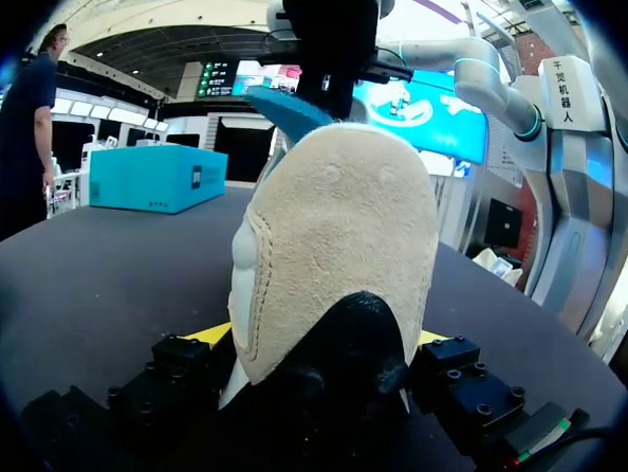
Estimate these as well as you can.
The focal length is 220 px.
The spot at pixel x=370, y=55 sits deeper in the scene than the spot at pixel x=337, y=197, by 7.2 cm.
The spot at pixel x=496, y=229 has a depth from the camera of 138.7 cm.
Judging by eye, the spot at pixel x=260, y=205 is 6.5 cm from the camera.
Of the spot at pixel x=454, y=336 and the spot at pixel x=385, y=230, the one sitting further away is the spot at pixel x=454, y=336.
